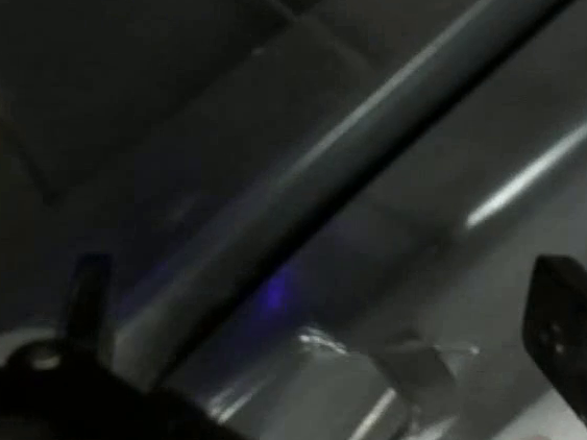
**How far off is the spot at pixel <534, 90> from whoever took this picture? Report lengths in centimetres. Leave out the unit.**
16.8

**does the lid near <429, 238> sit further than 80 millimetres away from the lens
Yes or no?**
Yes.

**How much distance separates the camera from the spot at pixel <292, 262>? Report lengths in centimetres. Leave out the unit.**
16.3

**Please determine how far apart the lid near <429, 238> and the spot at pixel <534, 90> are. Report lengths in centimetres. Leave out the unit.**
3.8

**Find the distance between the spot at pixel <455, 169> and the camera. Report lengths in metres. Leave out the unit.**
0.166

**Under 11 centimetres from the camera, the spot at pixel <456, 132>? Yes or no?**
No.

